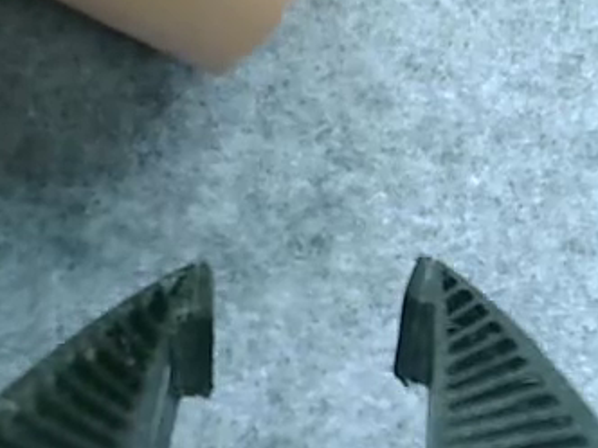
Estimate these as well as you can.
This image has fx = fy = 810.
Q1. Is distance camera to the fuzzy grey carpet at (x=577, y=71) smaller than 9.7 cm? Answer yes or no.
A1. no

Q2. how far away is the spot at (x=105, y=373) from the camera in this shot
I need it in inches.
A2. Around 3.9 in.

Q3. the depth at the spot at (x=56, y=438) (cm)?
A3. Estimated at 9.0 cm.

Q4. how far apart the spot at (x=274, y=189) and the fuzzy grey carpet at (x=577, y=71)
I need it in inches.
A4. Just about 2.7 in.

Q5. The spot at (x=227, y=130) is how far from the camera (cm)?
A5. It's about 14.2 cm away.

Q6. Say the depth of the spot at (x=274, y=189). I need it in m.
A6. Its depth is about 0.143 m.

